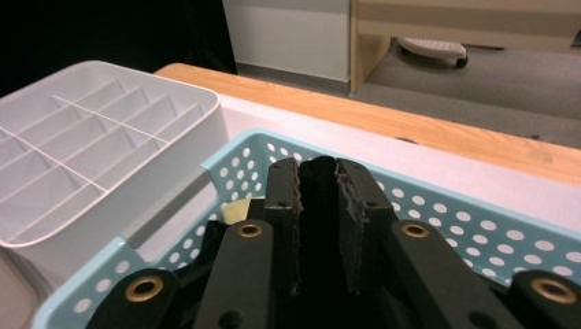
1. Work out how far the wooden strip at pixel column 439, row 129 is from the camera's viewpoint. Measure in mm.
About 404 mm
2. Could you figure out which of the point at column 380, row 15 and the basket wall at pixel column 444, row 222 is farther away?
The point at column 380, row 15
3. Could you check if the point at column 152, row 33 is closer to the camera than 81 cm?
No
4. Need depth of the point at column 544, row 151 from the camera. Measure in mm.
About 353 mm
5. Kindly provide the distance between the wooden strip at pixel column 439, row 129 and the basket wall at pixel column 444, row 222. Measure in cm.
About 23.1 cm
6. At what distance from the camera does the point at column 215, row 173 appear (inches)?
About 10.1 in
